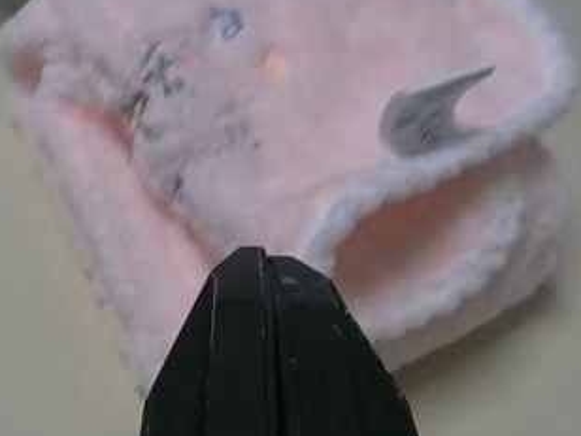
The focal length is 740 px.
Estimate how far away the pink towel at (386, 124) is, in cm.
20.9
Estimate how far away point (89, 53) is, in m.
0.22
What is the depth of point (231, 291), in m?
0.10
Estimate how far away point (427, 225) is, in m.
0.19
